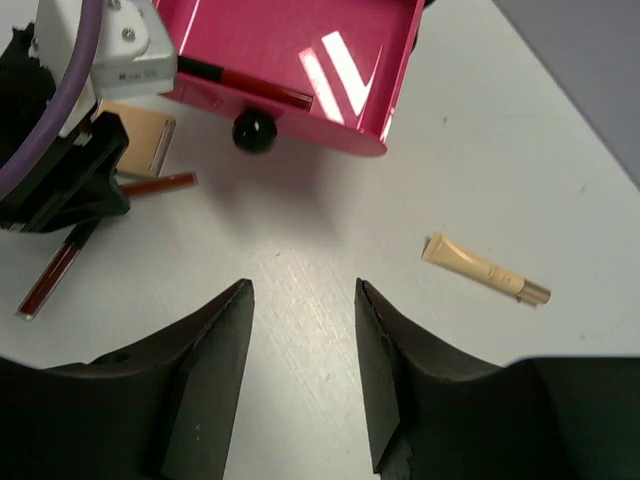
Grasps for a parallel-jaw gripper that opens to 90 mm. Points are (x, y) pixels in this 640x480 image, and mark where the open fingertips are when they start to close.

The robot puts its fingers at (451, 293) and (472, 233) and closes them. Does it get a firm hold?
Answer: Yes

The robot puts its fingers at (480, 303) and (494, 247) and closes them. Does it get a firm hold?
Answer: Yes

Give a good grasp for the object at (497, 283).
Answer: [[478, 292], [491, 255]]

